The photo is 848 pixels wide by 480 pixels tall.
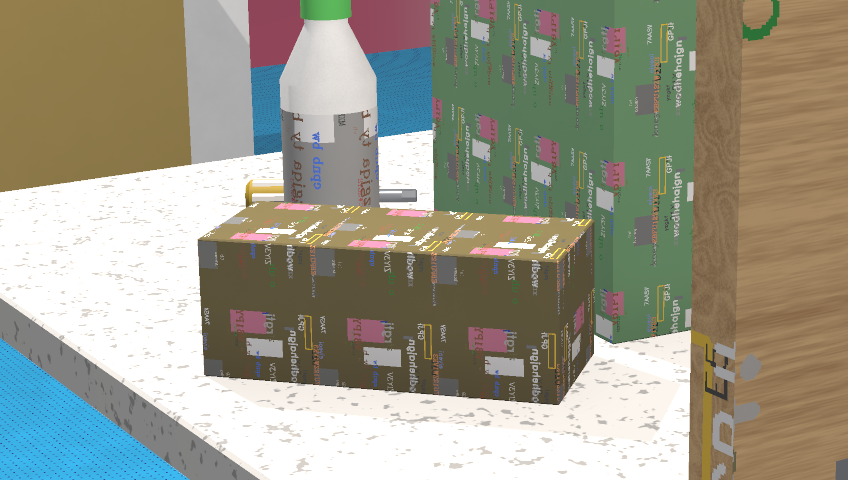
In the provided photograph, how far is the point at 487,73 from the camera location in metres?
1.141

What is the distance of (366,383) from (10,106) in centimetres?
303.8

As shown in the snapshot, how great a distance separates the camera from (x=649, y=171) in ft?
3.412

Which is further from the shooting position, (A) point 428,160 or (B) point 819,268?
(A) point 428,160

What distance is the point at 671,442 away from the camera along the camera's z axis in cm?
91.6

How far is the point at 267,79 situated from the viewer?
591.6 centimetres

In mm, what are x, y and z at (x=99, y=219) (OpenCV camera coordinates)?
(-216, -14, 1332)

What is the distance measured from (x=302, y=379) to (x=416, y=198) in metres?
0.342

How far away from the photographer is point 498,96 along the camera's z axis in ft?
3.715

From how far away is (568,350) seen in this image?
97.8 centimetres

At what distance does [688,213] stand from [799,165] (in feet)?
1.625

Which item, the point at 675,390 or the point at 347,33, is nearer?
the point at 675,390

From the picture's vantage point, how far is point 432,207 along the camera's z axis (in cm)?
134.6

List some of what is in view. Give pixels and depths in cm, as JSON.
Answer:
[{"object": "bottle", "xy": [329, 113], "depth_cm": 116.5}]

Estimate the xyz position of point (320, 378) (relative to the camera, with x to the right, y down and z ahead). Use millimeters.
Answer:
(-52, 69, 999)

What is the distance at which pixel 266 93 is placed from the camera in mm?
5705

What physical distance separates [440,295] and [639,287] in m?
0.136

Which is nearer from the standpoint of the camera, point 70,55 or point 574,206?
point 574,206
